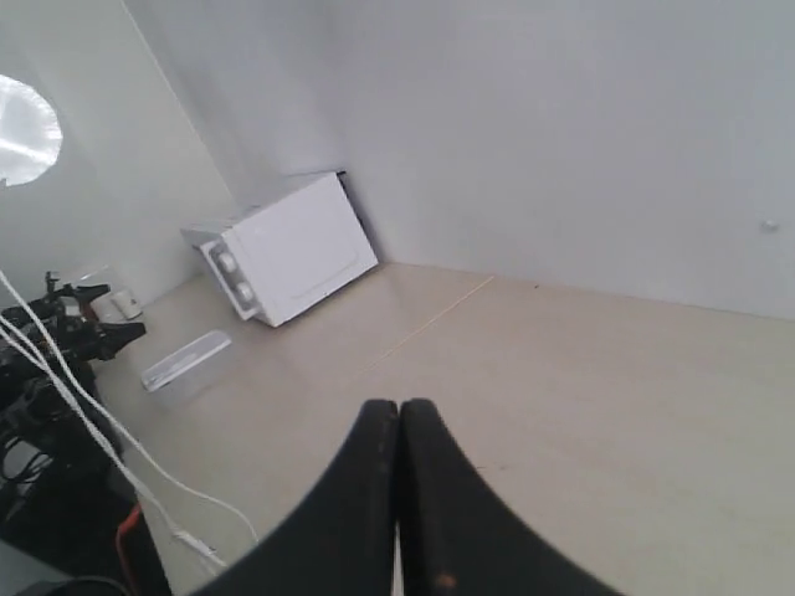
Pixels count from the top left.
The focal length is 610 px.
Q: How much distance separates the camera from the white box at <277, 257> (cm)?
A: About 133.4 centimeters.
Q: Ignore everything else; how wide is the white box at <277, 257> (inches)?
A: About 13.6 inches.
